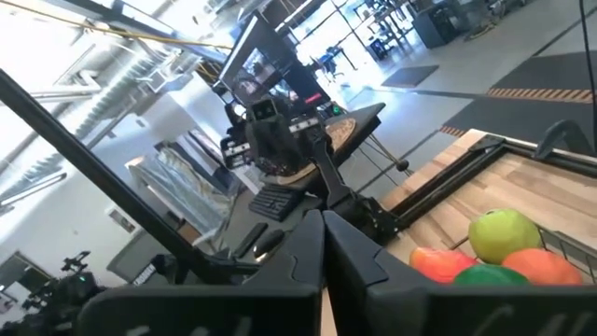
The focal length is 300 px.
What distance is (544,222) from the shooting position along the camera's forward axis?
1.651 feet

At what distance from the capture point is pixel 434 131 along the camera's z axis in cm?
280.7

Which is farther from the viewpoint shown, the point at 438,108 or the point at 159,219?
the point at 438,108

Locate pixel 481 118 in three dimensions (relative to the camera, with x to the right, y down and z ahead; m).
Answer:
(1.542, -0.439, 2.477)

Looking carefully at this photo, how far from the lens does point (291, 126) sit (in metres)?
0.52

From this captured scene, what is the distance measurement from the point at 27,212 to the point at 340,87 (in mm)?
4946

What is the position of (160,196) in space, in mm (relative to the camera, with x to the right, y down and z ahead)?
(-1927, 362, 4334)

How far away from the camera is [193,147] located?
16.197ft

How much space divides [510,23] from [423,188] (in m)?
4.03

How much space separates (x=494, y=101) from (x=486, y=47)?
1.43 metres

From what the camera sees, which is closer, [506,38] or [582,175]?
[582,175]

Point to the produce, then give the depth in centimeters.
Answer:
[505, 232], 35.6 centimeters

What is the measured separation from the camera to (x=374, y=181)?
271.3 centimetres

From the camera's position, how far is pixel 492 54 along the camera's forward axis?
3245mm

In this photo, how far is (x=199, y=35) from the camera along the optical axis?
4261 millimetres

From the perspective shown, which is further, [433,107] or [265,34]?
[433,107]

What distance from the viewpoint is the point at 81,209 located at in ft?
14.03

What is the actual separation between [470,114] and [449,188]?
2322mm
